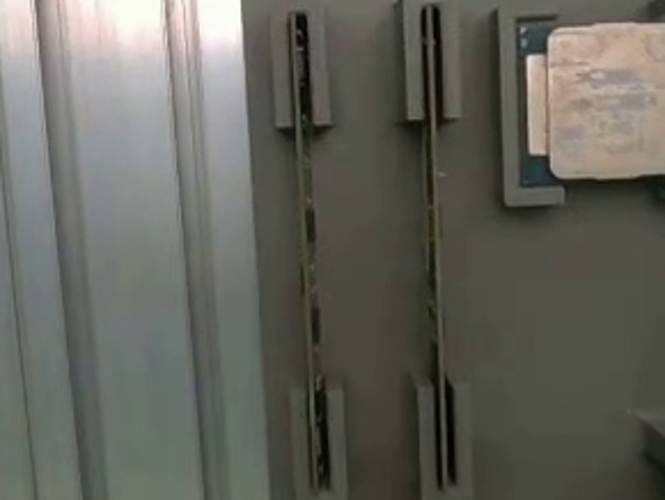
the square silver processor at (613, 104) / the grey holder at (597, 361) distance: 78 mm
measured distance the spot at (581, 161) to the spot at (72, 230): 155 mm
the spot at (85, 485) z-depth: 288 mm
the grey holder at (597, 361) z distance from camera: 281 mm
